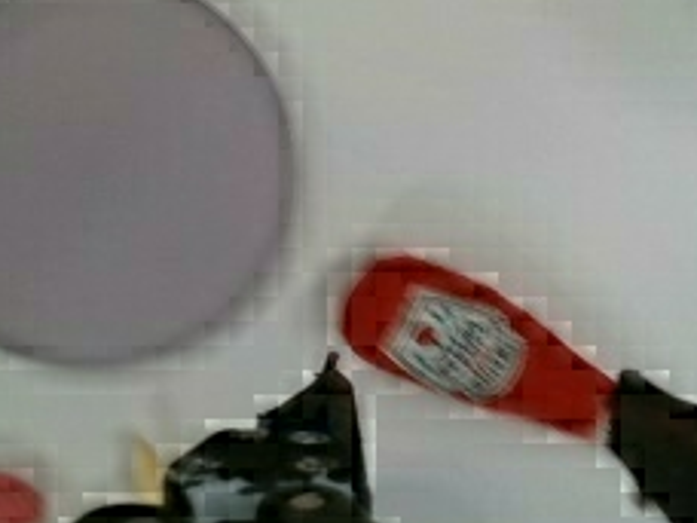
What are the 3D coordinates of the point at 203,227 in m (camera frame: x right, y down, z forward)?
(-0.091, -0.021, 0.585)

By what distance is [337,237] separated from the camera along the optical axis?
589 millimetres

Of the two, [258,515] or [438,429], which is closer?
[258,515]

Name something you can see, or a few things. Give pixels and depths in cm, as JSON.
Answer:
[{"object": "Ketchup", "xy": [475, 347], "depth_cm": 56.5}]

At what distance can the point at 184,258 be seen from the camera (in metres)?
0.586

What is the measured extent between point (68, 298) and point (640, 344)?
0.357 m

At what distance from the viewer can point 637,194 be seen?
60.2 centimetres

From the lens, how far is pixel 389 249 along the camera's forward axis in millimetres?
591

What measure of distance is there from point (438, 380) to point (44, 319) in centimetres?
24.2

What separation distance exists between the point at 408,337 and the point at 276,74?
0.592 feet

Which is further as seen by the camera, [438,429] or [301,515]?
[438,429]

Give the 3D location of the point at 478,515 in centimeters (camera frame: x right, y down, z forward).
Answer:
(8.1, 15.9, 60.1)

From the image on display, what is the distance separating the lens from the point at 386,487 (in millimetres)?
597

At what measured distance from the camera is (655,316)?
603 millimetres

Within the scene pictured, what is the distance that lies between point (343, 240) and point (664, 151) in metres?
0.210

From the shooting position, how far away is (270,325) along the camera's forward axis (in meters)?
0.591

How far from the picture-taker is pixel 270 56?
0.579 metres
